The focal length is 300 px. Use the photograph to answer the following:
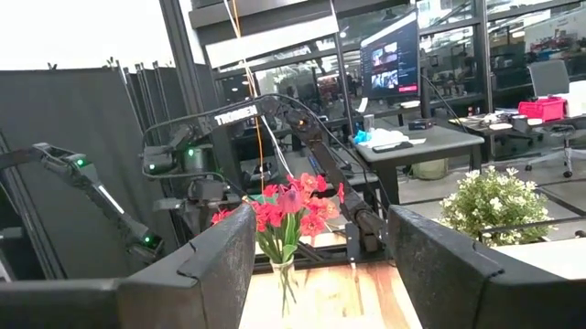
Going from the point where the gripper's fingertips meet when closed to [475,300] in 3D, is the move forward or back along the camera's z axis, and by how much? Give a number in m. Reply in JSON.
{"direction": "back", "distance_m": 0.048}

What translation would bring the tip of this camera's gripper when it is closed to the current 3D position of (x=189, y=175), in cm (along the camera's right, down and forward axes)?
(-23.7, 0.5, 50.5)

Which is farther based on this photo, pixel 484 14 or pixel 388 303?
pixel 484 14

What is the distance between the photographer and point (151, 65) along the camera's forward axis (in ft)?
8.490

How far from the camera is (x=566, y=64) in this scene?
323.0 cm

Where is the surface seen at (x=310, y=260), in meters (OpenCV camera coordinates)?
(0.031, 0.248, 0.768)

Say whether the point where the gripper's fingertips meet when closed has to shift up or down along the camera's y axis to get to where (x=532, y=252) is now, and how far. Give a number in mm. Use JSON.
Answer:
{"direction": "down", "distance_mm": 112}

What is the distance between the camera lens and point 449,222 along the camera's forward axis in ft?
1.954

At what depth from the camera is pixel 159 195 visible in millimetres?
2499

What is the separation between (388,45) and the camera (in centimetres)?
127.8

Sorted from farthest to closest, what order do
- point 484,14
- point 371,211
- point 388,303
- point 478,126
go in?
point 484,14
point 478,126
point 371,211
point 388,303

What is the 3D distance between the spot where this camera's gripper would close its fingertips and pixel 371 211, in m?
0.651

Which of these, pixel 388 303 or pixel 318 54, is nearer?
pixel 388 303

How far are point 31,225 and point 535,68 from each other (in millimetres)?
4435

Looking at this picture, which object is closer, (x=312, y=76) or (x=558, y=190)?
(x=558, y=190)

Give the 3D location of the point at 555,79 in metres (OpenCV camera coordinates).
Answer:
(2.587, -0.865, 2.962)

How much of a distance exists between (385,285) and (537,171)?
11.069ft

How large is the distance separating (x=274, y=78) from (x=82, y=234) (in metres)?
2.493

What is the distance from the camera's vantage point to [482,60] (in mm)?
3347

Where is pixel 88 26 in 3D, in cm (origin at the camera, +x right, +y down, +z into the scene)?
(-160.7, -105.0, 223.3)

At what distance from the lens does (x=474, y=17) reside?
330.3 cm

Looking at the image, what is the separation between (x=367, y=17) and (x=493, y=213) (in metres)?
3.395

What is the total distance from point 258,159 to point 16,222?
7.514 ft

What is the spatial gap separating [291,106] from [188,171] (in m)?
0.266

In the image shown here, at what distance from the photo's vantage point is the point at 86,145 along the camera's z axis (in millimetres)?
2052

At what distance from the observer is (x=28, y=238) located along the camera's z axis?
184.7 centimetres

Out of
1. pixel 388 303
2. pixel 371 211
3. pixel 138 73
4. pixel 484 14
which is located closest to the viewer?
pixel 388 303
